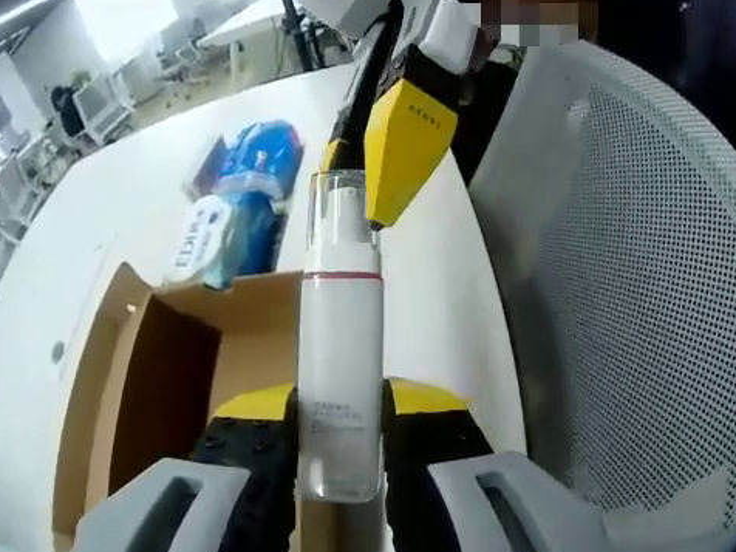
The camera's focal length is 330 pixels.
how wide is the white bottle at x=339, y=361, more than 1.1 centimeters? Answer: Yes
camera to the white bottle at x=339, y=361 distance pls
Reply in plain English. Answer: Its depth is about 10 centimeters.
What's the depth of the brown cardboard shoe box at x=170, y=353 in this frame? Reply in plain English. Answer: Maybe 26 centimeters.
